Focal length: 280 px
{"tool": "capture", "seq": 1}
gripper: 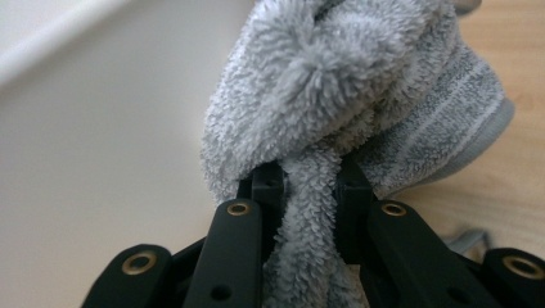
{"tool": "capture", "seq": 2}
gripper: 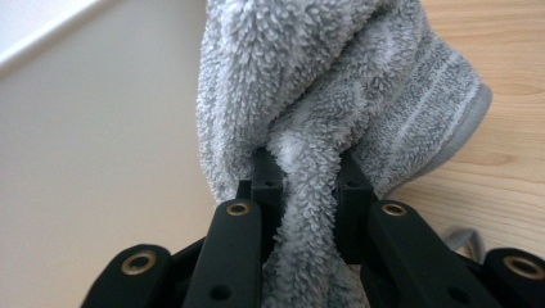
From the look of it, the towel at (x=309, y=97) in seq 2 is 9 cm from the camera.
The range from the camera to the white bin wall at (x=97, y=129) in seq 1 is 21 cm.
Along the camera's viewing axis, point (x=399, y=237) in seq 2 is 6 cm out.
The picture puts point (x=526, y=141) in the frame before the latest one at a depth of 16 cm.
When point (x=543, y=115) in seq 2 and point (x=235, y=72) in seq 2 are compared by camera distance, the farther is point (x=543, y=115) in seq 2.
